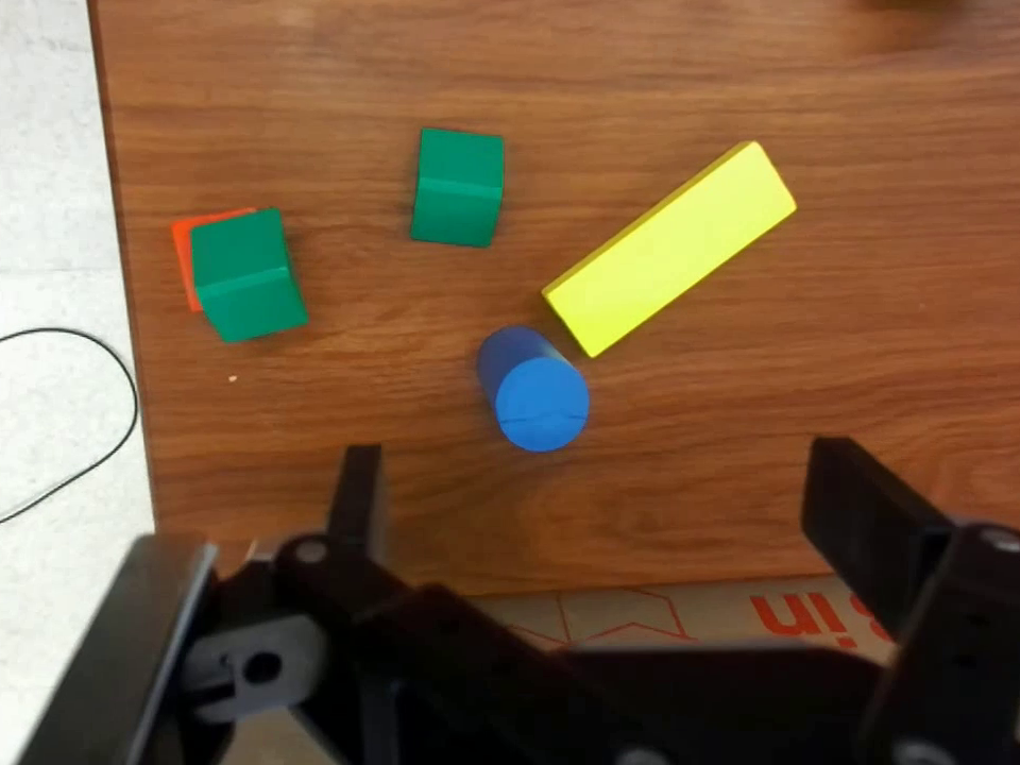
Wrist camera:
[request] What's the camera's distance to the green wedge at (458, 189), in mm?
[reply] 269 millimeters.
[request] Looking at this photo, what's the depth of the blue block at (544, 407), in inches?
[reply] 9.1 inches.
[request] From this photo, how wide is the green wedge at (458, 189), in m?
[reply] 0.030 meters.
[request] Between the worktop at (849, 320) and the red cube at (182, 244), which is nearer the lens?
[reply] The red cube.
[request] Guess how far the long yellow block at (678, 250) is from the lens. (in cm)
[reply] 28.2 centimeters.
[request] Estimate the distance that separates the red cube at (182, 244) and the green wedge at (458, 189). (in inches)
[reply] 3.7 inches.
